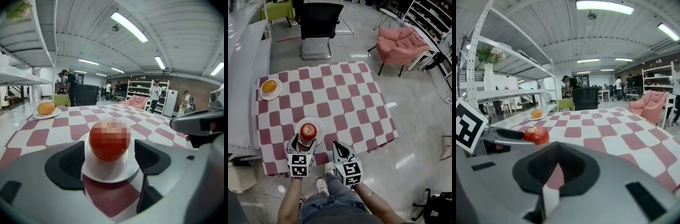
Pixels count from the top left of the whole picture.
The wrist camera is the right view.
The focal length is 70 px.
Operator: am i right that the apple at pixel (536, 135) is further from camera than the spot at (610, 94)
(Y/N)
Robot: N.
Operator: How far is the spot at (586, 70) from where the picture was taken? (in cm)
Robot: 466.9 centimetres.
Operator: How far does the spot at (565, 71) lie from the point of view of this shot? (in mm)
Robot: 4424 millimetres.
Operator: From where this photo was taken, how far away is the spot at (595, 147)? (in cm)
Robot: 20.1 centimetres.
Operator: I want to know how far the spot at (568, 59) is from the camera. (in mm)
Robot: 3610 millimetres.
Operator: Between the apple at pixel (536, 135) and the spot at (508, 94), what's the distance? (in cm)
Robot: 53.8 centimetres.
